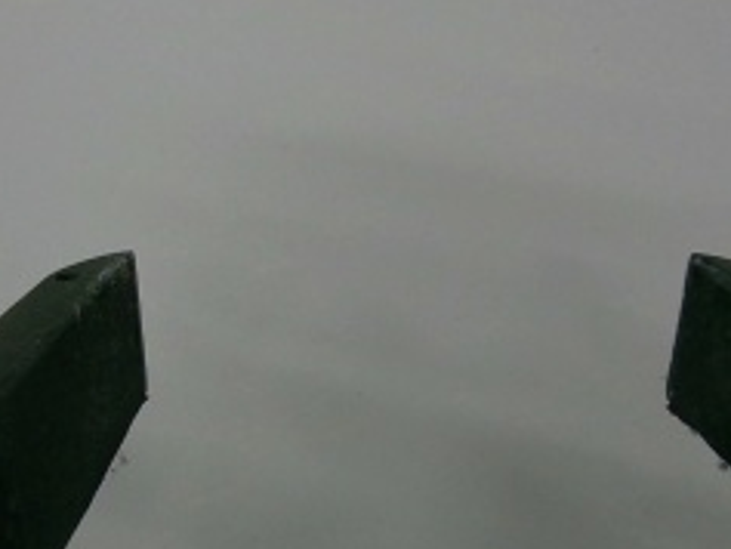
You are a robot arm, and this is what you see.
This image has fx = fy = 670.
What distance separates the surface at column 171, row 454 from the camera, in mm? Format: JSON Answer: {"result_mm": 124}
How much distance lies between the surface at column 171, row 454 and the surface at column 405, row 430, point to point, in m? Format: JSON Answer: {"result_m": 0.044}
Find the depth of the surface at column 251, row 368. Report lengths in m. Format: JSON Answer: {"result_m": 0.134}
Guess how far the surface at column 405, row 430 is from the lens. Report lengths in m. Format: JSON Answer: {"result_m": 0.129}
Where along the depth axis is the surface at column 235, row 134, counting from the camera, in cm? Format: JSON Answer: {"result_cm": 17.0}
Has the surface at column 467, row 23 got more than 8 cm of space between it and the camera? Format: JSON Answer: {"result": true}
